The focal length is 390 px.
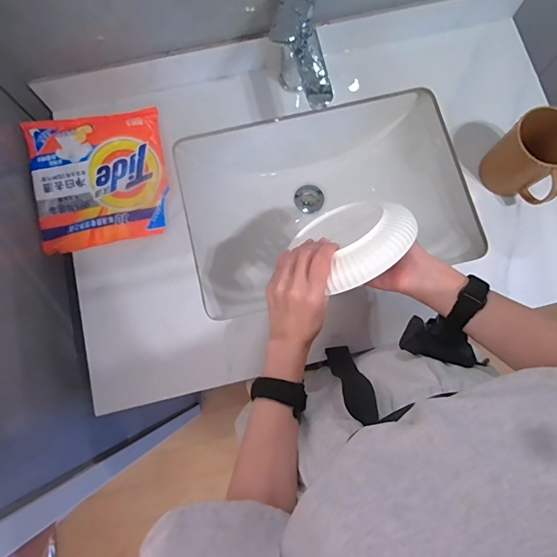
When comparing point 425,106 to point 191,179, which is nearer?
point 425,106

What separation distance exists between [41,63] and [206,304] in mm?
418

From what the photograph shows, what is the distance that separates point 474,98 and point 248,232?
0.484 meters

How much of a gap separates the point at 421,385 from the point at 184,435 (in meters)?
1.154

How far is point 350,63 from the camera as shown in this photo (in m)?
0.669

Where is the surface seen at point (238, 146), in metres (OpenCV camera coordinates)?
(-0.078, -0.254, 0.745)

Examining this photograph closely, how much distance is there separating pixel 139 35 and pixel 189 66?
0.368ft

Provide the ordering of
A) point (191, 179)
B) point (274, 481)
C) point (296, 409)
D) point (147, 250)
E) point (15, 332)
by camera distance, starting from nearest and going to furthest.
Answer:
1. point (274, 481)
2. point (296, 409)
3. point (15, 332)
4. point (147, 250)
5. point (191, 179)

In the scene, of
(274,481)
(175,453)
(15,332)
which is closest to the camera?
(274,481)

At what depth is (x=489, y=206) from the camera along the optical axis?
2.017ft

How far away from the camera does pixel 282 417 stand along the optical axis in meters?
0.397

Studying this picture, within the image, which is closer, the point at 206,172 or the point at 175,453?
the point at 206,172

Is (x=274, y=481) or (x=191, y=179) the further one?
(x=191, y=179)

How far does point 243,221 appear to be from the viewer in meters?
0.806

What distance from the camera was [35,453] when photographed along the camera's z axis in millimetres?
488

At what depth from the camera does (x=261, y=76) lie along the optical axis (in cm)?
66.7

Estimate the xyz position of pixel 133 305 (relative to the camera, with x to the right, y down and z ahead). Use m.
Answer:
(-0.216, 0.040, 0.574)

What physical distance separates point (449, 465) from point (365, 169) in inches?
24.73

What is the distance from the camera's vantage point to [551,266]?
23.65 inches

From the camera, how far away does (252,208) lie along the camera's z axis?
803 millimetres

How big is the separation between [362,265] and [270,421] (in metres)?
0.185

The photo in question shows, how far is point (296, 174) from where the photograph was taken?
0.782 m

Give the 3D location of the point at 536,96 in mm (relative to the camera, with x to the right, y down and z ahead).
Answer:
(456, -323, 683)
